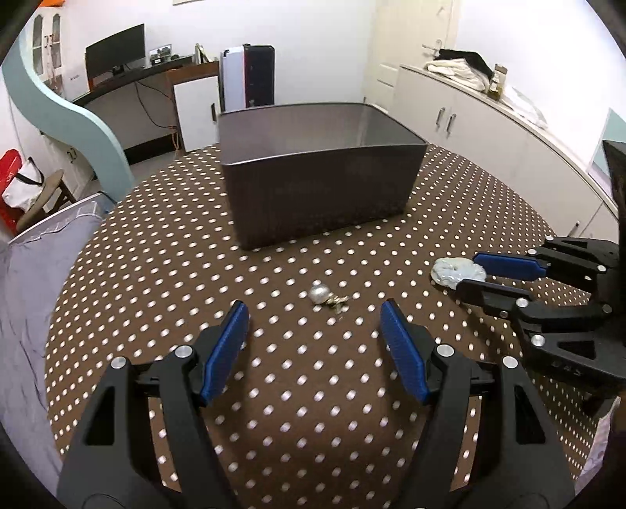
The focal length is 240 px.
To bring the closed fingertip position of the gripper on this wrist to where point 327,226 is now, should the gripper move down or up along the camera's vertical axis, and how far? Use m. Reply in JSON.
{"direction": "up", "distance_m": 0.047}

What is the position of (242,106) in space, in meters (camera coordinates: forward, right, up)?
(1.332, -0.461, 0.875)

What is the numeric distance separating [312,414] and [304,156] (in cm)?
13.3

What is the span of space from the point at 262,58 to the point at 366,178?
1493 millimetres

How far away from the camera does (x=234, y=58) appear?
3.502 ft

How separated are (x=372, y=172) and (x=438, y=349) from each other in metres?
0.117

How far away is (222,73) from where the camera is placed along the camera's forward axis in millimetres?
1096

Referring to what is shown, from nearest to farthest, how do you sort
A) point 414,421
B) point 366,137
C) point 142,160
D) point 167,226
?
point 414,421
point 167,226
point 366,137
point 142,160

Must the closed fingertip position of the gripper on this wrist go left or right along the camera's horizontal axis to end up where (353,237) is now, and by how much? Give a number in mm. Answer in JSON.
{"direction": "right", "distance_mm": 28}

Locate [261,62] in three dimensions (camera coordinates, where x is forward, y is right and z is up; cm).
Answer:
(115.0, -32.4, 109.9)

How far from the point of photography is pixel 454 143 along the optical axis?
2.917ft

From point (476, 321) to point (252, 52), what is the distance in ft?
5.210

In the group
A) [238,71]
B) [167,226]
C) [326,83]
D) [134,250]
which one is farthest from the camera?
[326,83]

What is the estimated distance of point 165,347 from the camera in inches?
4.33

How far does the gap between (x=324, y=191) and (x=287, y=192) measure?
24 millimetres

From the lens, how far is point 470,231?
0.195 meters

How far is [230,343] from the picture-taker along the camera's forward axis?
8.8cm

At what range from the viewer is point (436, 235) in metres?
0.185

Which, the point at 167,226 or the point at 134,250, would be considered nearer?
the point at 134,250

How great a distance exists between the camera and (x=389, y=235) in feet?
0.597

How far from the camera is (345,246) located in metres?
0.170

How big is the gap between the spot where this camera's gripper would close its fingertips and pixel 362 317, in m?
0.029

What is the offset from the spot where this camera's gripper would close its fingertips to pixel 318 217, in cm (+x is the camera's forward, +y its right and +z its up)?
(3.6, 0.3, 5.2)

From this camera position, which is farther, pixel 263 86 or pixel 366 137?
pixel 263 86

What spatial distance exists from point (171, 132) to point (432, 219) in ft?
7.104

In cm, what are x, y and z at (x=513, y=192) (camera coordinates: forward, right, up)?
(26.0, 29.0, 7.3)
